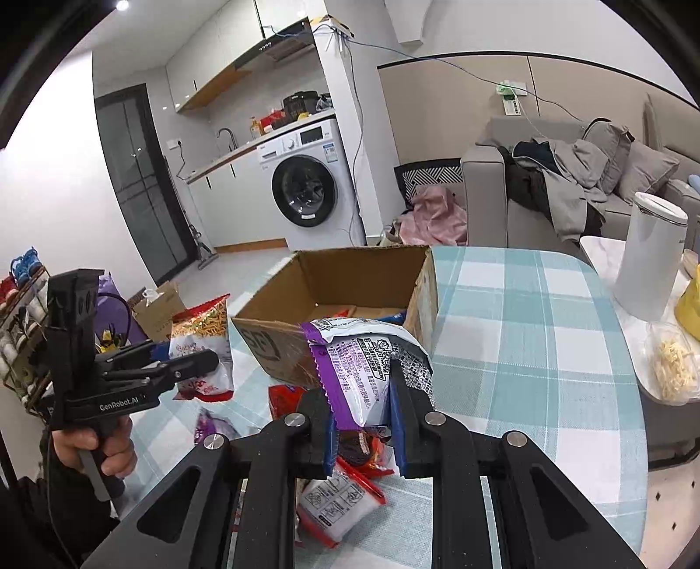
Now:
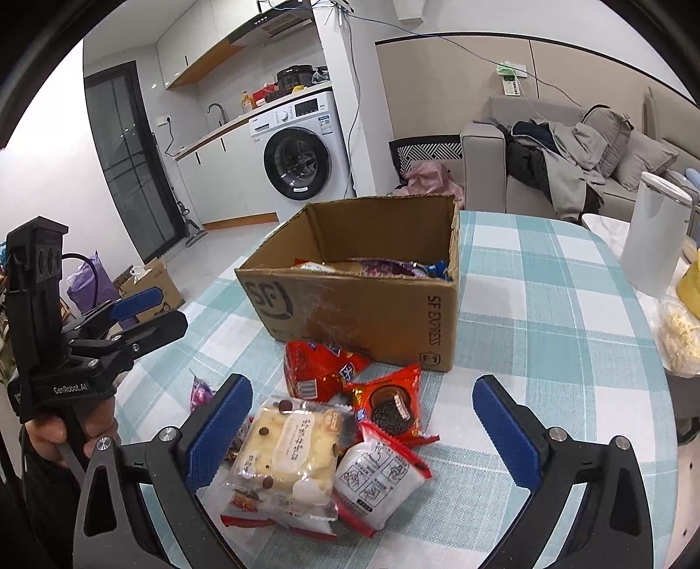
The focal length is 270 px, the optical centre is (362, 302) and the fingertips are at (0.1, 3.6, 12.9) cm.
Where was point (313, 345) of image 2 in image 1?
[293, 388]
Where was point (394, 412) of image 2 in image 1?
[357, 447]
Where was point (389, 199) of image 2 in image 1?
[370, 250]
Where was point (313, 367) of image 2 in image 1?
[290, 407]
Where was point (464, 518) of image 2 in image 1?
[412, 541]
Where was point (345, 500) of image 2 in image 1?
[310, 515]
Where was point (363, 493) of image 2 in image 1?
[324, 511]
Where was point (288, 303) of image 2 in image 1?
[275, 348]
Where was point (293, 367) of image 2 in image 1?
[274, 406]
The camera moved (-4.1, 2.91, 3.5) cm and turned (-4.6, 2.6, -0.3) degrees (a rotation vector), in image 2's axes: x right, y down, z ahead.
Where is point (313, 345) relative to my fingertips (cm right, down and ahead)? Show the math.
In image 1: (293, 388)
Lens distortion: too large to triangulate
Depth ≈ 21.9 cm
Right of the camera = (x - centre x) · depth / focal length = (313 - 362) · 21.9 / 270 = -4.0 cm
Down from the camera = (y - centre y) · depth / focal length = (345 - 302) · 21.9 / 270 = 3.5 cm
Offset = (right, down, depth) - fingertips = (-4.0, 3.5, 21.9) - (0.1, 3.6, 12.9) = (-4.1, -0.1, 9.0) cm
Between the fingers? no
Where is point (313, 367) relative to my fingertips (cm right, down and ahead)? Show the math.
In image 1: (290, 407)
Lens distortion: too large to triangulate
Depth ≈ 21.0 cm
Right of the camera ≈ -4.0 cm
Down from the camera ≈ 5.2 cm
Offset = (right, down, depth) - fingertips = (-4.0, 5.2, 21.0) - (0.1, 3.6, 12.9) = (-4.1, 1.6, 8.1) cm
Between the fingers? no
